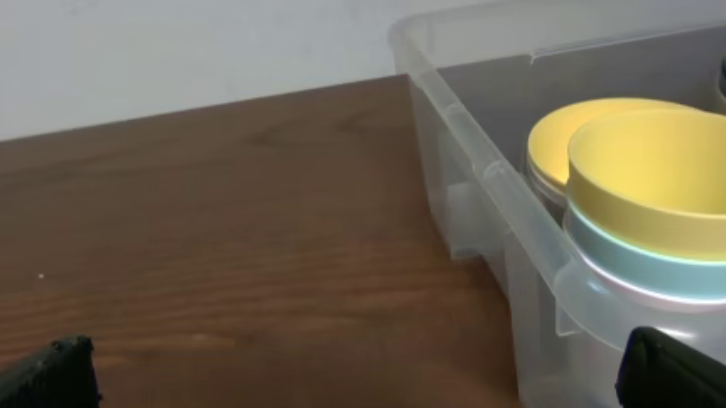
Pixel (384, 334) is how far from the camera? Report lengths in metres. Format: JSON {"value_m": 0.317}
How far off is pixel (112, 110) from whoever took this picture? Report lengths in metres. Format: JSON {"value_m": 0.591}
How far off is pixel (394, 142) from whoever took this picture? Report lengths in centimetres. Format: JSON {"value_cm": 49.4}
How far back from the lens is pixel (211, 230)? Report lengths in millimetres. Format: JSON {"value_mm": 416}
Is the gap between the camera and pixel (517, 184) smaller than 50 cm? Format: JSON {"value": true}
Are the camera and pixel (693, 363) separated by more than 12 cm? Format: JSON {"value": false}
